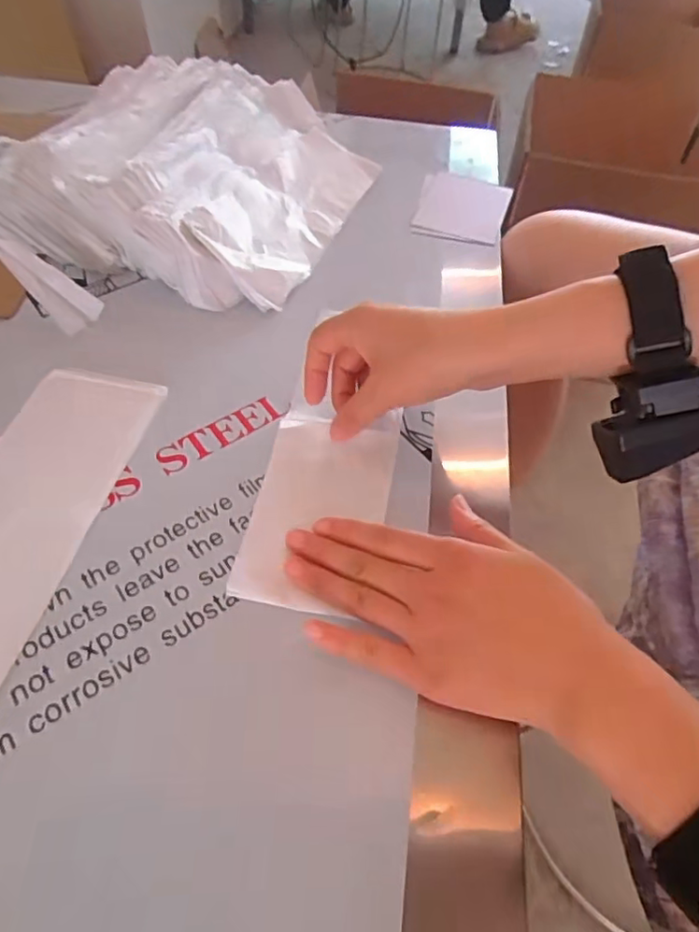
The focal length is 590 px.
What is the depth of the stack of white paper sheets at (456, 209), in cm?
57.9
